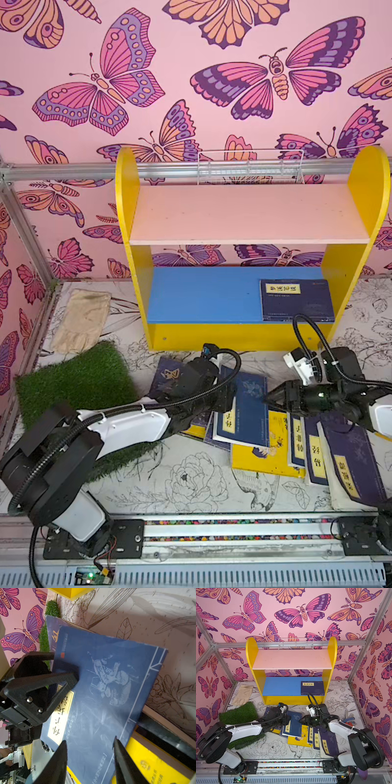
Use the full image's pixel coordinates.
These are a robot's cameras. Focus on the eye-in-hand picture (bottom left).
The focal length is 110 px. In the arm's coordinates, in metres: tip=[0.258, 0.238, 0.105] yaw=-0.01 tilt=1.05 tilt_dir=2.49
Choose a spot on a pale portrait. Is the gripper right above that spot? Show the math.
Pale portrait: at (105, 689)
Going straight down, the gripper lands at: (116, 736)
Gap right in the image ≈ -0.010 m
Gap up in the image ≈ 0.046 m
Image right, in the arm's axes = (cos(yaw), sin(yaw)) = (cos(-0.01), sin(-0.01)) = (1.000, -0.010)
Image up, in the arm's axes = (-sin(yaw), cos(yaw)) = (0.010, 1.000)
Move = gap right × image right + gap up × image up = -0.010 × (1.000, -0.010) + 0.046 × (0.010, 1.000) = (-0.010, 0.046) m
New position = tip + move = (0.258, 0.238) + (-0.010, 0.046) = (0.248, 0.284) m
Distance to move = √((-0.010)² + 0.046²) = 0.047 m
Lined up (within 0.02 m)? 0.047 ≥ 0.02, so no
